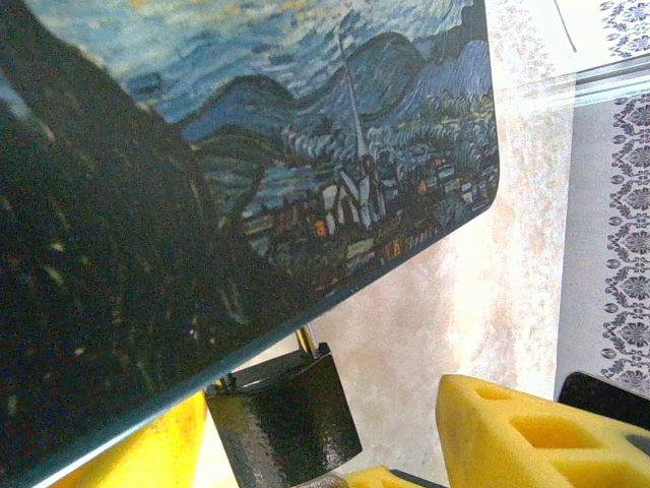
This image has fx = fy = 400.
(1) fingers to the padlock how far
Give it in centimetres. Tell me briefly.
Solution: roughly 1.3 cm
